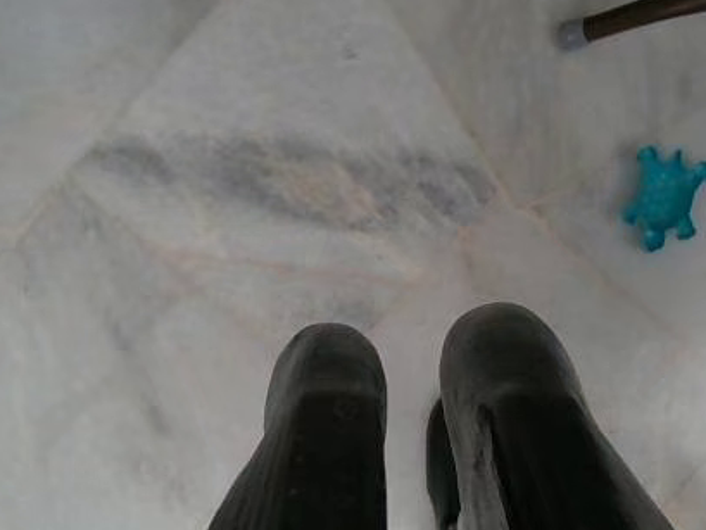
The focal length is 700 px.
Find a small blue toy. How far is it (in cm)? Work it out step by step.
Pixel: (668, 183)
Endpoints: (655, 249), (680, 150)
Size in pixels = sqrt((680 - 655)**2 + (249 - 150)**2) = 102 px
Physical size ~ 9.0 cm
Distance = focal length * physical size / size in pixels = 700 * 9.0 / 102 = 61.8 cm
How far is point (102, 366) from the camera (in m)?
0.66
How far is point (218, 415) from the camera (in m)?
0.65
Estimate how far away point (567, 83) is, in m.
0.64
